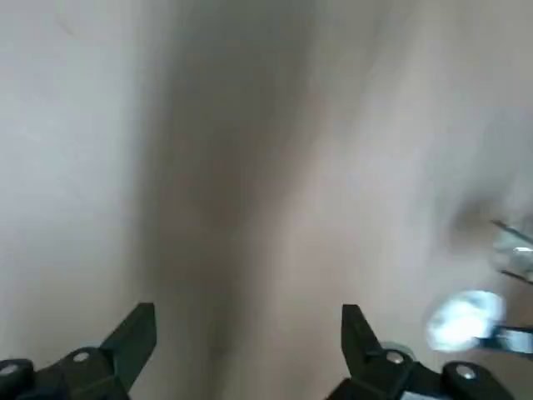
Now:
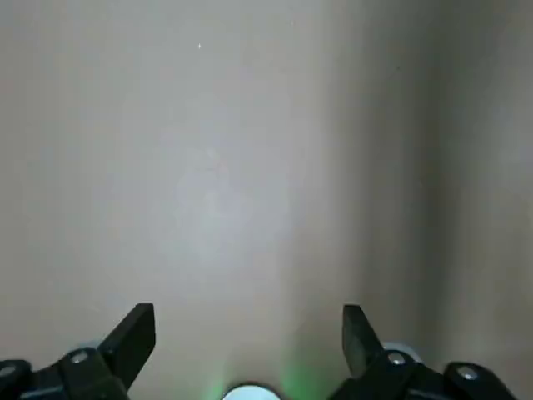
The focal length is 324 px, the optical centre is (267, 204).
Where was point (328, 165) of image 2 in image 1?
[56, 213]
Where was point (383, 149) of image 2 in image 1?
[148, 197]
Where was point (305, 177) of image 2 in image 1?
[13, 230]
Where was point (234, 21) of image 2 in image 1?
out of view
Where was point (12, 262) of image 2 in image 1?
out of view
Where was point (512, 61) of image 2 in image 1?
[327, 103]
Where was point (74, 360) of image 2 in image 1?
on the gripper
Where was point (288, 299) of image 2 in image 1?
out of view
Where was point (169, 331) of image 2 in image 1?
out of view
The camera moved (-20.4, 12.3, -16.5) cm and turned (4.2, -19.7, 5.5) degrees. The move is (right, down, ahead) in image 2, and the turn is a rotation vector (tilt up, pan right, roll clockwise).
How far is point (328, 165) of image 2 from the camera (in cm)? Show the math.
In image 1: (56, 213)
Lens distortion: small
Without the rotation = (56, 213) rotated by (-4.2, 19.7, -5.5) degrees = (192, 247)
Parallax in x = 192 - 328 = -136 px
Pixels from centre = 192 - 267 = -75 px
Depth = (focal length * move right - pixels from centre * move ahead) / parallax = (324 * (-20.4) - (-75) * (-16.5)) / (-136) = (-6609.6 - 1237.5) / (-136) = -7847.1 / (-136) = 57.7 cm
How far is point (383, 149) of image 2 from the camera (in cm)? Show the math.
In image 1: (148, 197)
Lens distortion: small
Without the rotation = (148, 197) rotated by (-4.2, 19.7, -5.5) degrees = (265, 226)
Parallax in x = 265 - 383 = -118 px
Pixels from centre = 265 - 267 = -2 px
Depth = (focal length * move right - pixels from centre * move ahead) / parallax = (324 * (-20.4) - (-2) * (-16.5)) / (-118) = (-6609.6 - 33) / (-118) = -6642.6 / (-118) = 56.3 cm
